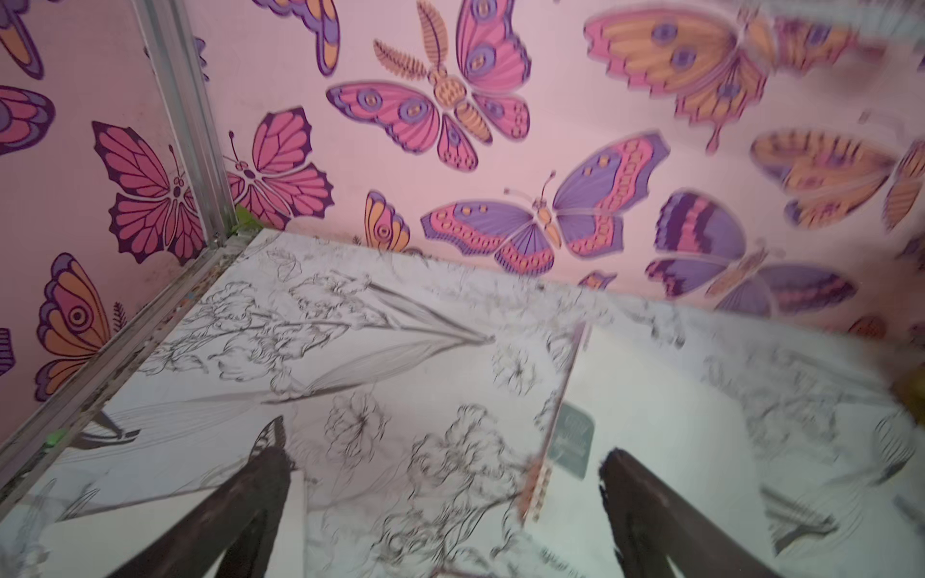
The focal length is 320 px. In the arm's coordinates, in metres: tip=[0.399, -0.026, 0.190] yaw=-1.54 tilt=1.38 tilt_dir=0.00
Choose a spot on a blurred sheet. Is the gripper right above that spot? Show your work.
Blurred sheet: pixel (75, 550)
Where the gripper would land: below the picture
Gap right in the picture ~ -0.197 m
Gap up in the picture ~ 0.017 m
Picture right, in the arm's axes = (cos(yaw), sin(yaw)) = (cos(-1.54), sin(-1.54)) = (0.031, -1.000)
Picture up, in the arm's axes = (-sin(yaw), cos(yaw)) = (1.000, 0.031)
Move = gap right * picture right + gap up * picture up = -0.197 * (0.031, -1.000) + 0.017 * (1.000, 0.031) = (0.011, 0.198) m
New position = tip + move = (0.399, -0.026) + (0.011, 0.198) = (0.410, 0.172) m
Length of the move = sqrt(0.011**2 + 0.198**2) = 0.198 m
Lined up (within 0.02 m)? 0.198 >= 0.02, so no
